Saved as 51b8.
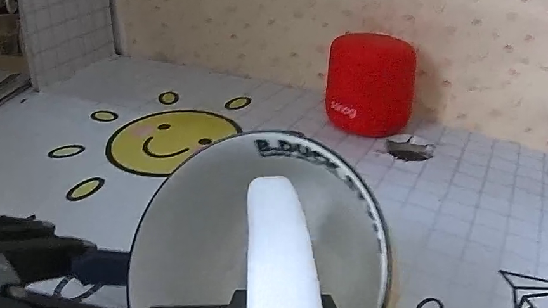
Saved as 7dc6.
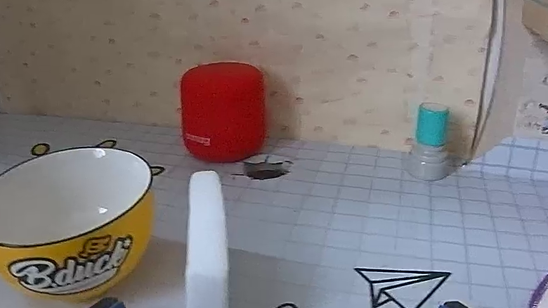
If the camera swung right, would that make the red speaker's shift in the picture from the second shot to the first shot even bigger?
no
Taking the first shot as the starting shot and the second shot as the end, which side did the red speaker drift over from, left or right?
right
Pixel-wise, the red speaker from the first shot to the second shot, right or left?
left
